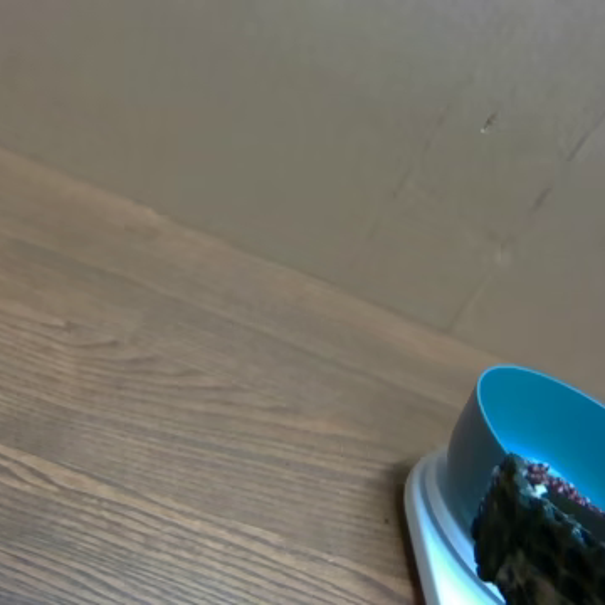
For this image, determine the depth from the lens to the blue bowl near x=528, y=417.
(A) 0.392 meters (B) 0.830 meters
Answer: A
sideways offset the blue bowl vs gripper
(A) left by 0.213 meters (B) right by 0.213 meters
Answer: B
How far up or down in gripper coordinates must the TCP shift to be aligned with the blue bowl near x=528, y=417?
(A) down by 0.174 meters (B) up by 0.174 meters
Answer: A
